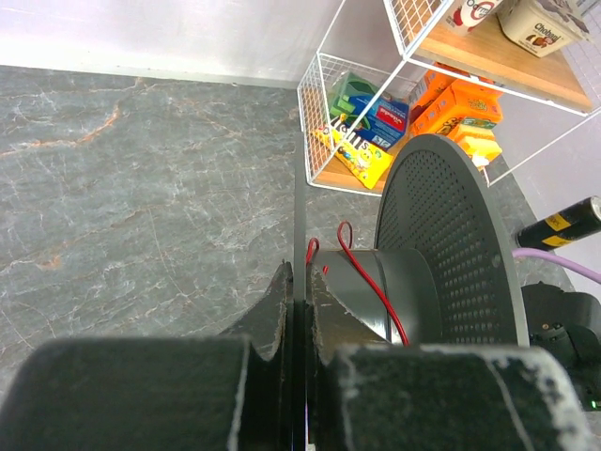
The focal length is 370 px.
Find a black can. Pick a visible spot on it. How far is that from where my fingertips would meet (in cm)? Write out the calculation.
Where the fingertips would meet: at (300, 274), depth ~ 14.9 cm
Black can: at (577, 221), depth ~ 60.1 cm
Ahead = object depth - fingertip depth = 60.1 - 14.9 = 45.2 cm
Right of the fingertips ~ 44.9 cm
Down from the fingertips ~ -2.8 cm
Straight-line distance = sqrt(ahead**2 + right**2 + down**2) = sqrt(45.2**2 + 44.9**2 + (-2.8)**2) = 63.8 cm
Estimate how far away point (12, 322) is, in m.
0.344
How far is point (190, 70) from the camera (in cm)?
56.0
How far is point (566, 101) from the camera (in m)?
0.459
